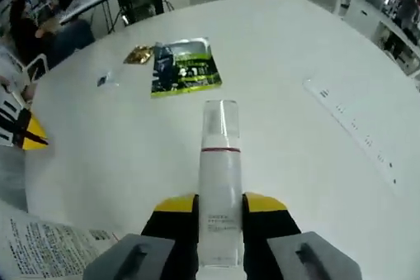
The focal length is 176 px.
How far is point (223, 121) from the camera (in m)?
0.122
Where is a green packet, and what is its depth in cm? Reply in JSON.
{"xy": [185, 68], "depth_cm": 30.2}
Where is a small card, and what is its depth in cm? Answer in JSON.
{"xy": [108, 79], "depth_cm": 29.0}
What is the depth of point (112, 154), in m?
0.208
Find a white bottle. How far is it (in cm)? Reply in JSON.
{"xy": [220, 183], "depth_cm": 10.0}
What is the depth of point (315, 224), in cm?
16.6
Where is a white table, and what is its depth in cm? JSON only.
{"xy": [307, 51], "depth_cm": 36.4}
